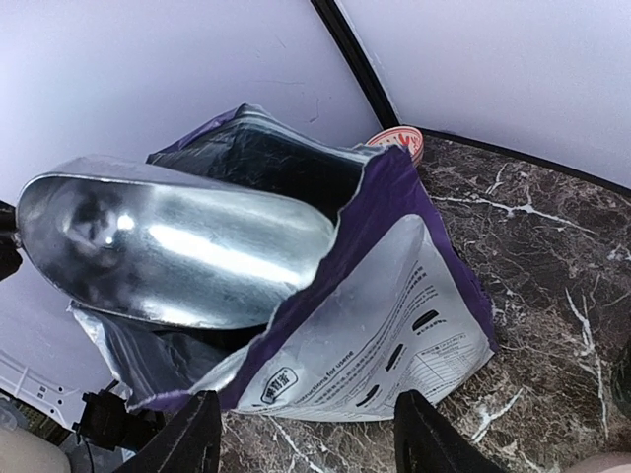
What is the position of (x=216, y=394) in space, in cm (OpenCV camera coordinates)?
(-2.7, 4.8, 9.3)

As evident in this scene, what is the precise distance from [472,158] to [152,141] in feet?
1.741

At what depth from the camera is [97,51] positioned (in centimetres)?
40.5

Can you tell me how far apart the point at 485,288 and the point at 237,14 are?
569 millimetres

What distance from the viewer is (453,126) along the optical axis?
1.869 feet

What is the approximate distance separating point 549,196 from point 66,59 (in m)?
0.737

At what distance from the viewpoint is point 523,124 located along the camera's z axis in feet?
1.386

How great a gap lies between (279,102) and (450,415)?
1.841ft

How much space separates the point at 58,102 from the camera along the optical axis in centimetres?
40.5

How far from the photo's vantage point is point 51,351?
0.538 m

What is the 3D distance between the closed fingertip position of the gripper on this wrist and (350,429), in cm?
29.8

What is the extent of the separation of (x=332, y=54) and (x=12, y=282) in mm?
756

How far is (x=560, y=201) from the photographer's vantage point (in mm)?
361

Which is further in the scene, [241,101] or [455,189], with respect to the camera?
[241,101]

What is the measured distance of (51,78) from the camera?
384 mm

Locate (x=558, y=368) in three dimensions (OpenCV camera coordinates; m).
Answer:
(0.251, 0.130, 0.254)

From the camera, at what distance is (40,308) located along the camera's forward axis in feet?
1.647

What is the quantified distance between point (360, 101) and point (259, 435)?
64.3 centimetres

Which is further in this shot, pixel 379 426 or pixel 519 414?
pixel 379 426

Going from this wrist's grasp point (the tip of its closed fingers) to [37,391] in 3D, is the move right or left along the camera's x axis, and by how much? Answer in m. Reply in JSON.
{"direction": "left", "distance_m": 0.360}

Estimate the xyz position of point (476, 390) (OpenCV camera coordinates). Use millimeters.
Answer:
(174, 157, 292)

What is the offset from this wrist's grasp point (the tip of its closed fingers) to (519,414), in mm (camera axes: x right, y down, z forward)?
(205, 119, 157)

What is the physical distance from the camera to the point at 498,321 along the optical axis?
1.063ft

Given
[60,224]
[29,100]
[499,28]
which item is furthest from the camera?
[29,100]

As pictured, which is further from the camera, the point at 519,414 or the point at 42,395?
the point at 42,395

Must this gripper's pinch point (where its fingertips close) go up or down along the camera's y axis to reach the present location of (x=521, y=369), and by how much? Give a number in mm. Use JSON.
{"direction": "down", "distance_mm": 82}

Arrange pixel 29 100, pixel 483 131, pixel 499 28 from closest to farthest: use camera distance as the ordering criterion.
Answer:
1. pixel 499 28
2. pixel 29 100
3. pixel 483 131
